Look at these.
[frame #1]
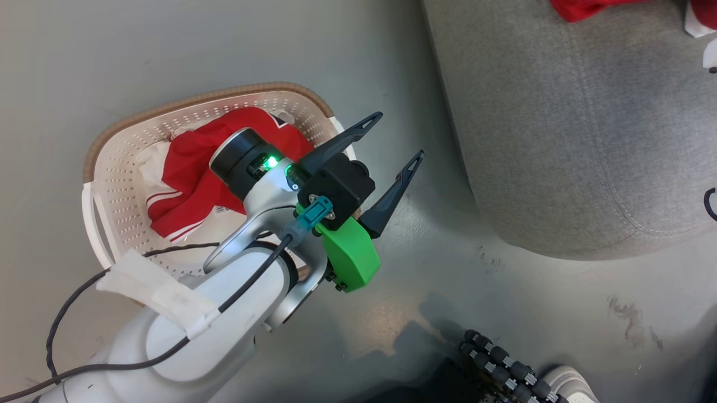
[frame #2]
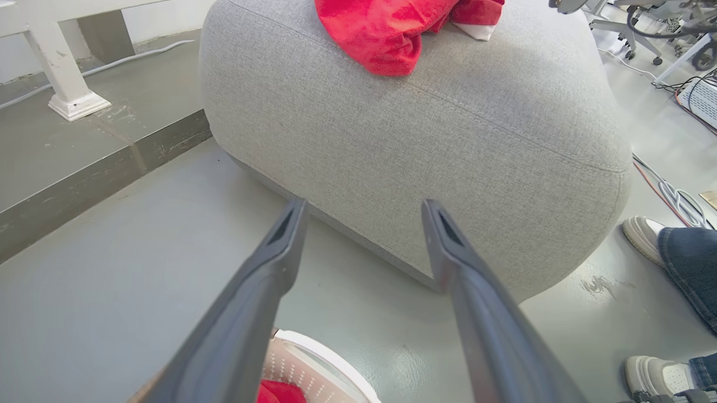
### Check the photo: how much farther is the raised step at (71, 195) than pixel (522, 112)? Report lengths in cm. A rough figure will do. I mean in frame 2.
Looks like 14cm.

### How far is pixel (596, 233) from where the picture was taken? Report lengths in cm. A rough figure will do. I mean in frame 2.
Estimated at 27cm.

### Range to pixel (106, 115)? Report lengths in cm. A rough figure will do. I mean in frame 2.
Close to 48cm.

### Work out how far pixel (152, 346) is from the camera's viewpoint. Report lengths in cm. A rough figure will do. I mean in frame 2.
Close to 35cm.

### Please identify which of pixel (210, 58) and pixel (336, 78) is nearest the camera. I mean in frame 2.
pixel (336, 78)

